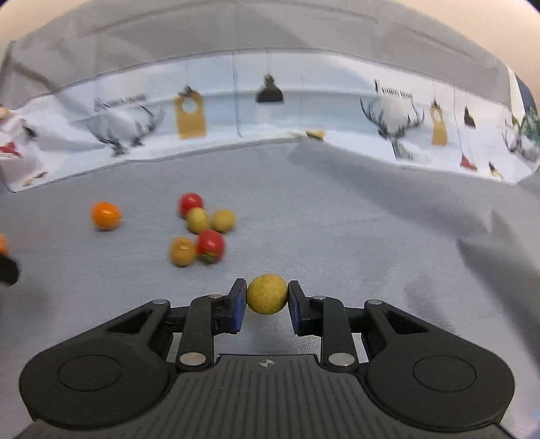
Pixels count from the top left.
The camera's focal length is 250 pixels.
Pushing the yellow-green fruit seen at x=267, y=296 to the small orange seen at x=105, y=214 moves it, in depth from the camera, farther
The displacement taking the small orange seen at x=105, y=214 to the red tomato seen at x=211, y=242, expressed in the camera's left/right, up/down and forward/back, is 144 mm right, 30 mm down and 31 mm back.
If the robot picked up the small orange seen at x=105, y=214, it would carry it to the yellow-green fruit seen at x=267, y=296 by moving it to the right in the frame.
The yellow-green fruit seen at x=267, y=296 is the target; the vertical direction the small orange seen at x=105, y=214 needs to travel in the image is down.
